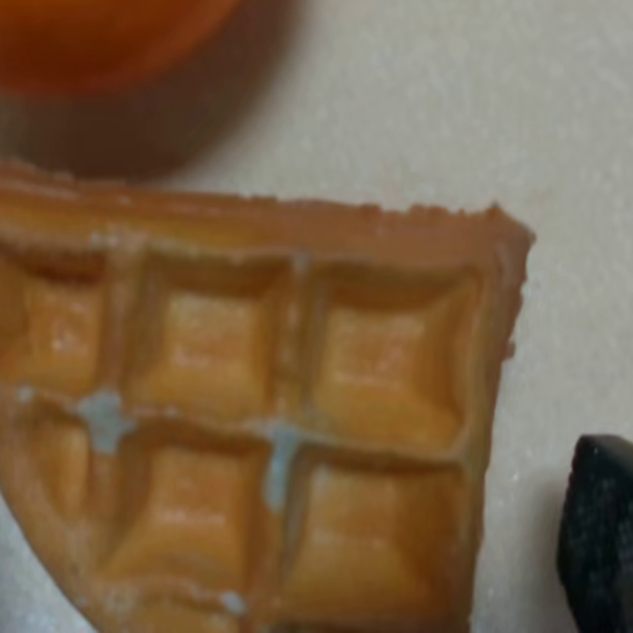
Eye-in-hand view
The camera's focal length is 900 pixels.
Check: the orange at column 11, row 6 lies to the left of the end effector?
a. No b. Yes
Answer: b
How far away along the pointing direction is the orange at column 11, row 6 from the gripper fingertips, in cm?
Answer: 0.8 centimetres
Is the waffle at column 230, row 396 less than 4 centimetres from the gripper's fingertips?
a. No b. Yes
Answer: b
